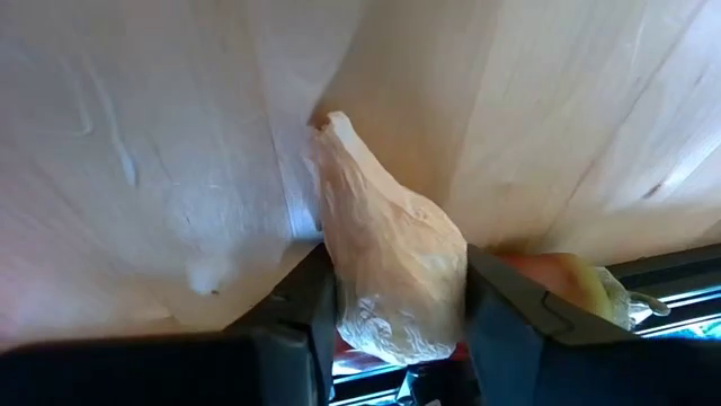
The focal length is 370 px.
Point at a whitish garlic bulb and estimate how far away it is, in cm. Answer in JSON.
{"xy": [389, 265], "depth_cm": 8.4}
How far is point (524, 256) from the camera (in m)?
0.152
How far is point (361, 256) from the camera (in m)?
0.085
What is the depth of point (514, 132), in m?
0.097
